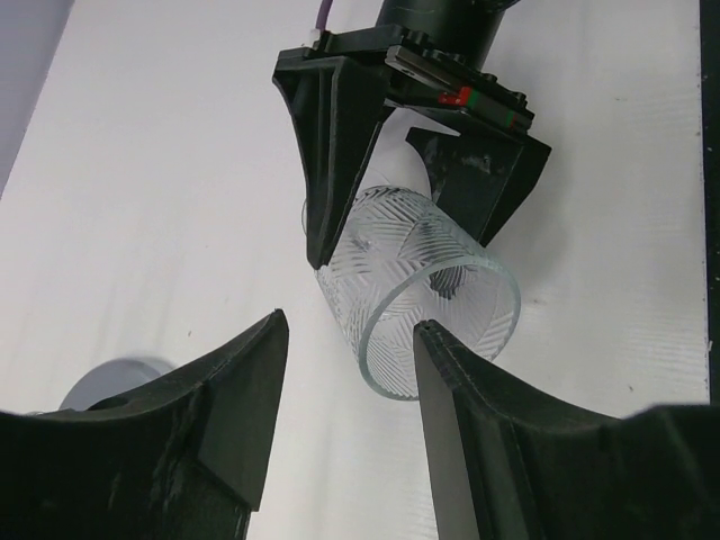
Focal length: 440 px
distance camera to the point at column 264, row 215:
0.366 m.
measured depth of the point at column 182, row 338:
0.364 m.
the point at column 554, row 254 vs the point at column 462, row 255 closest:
The point at column 462, row 255.
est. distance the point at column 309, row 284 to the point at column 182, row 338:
0.123 m.
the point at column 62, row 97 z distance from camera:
0.546 m.
